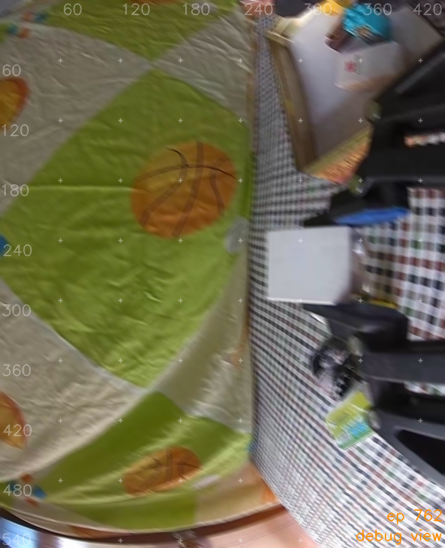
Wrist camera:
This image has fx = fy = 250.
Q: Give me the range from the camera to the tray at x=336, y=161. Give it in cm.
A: Maybe 18.2 centimeters.
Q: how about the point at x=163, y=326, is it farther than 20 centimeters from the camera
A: Yes.
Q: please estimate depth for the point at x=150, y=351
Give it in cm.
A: I'd estimate 35.4 centimeters.
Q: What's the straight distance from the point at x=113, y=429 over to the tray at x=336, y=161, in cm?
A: Just about 51.0 centimeters.
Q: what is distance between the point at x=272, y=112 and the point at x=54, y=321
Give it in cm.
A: approx 47.8 centimeters
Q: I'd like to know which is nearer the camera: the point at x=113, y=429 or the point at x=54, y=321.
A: The point at x=54, y=321 is closer to the camera.
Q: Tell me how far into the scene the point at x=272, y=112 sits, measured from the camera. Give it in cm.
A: 34.6 centimeters or so.
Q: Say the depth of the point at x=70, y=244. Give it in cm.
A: The camera is 30.2 centimeters from the point at x=70, y=244.
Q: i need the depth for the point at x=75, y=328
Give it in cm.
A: I'd say 30.8 centimeters.
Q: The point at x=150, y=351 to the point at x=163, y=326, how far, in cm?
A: approx 4.4 centimeters
